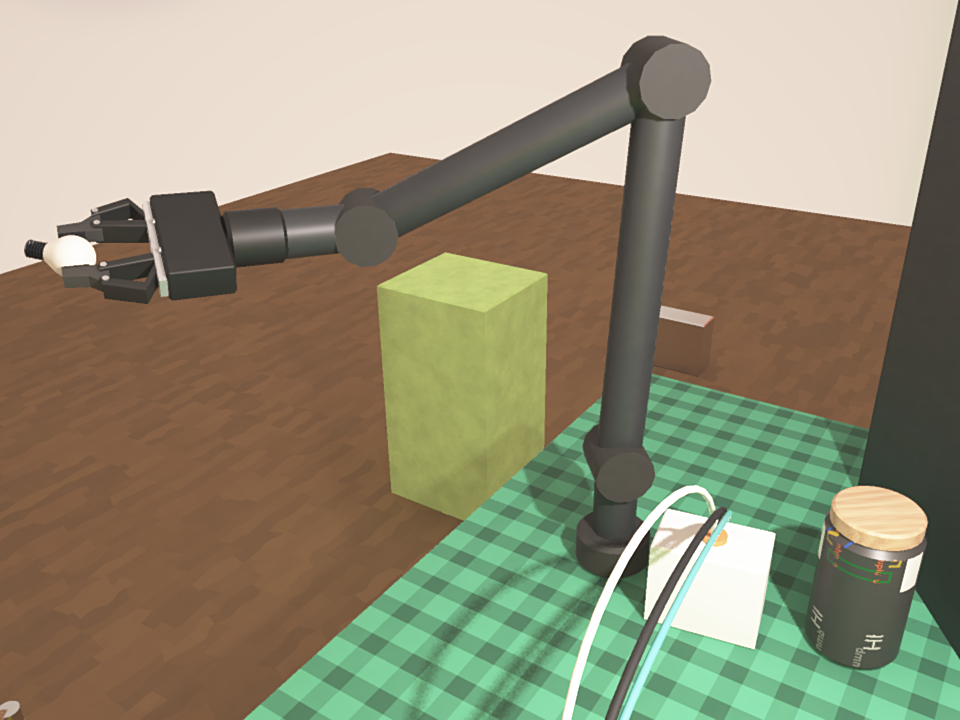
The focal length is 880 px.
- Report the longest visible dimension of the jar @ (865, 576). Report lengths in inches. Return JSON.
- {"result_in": 5.7}
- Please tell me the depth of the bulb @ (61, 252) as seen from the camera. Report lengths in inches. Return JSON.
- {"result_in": 24.9}
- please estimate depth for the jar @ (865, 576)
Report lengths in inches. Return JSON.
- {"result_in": 25.9}
